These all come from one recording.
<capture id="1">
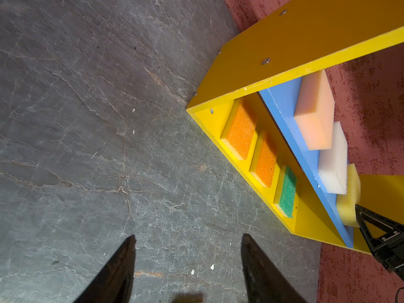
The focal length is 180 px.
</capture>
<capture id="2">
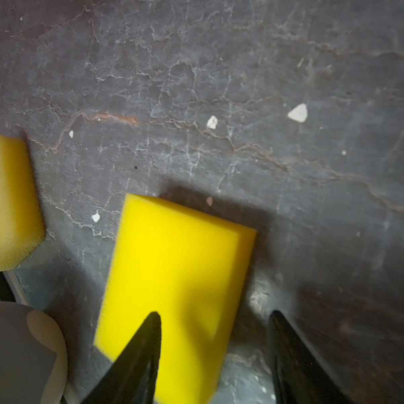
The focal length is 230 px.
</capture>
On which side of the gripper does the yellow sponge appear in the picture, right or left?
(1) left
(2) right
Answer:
1
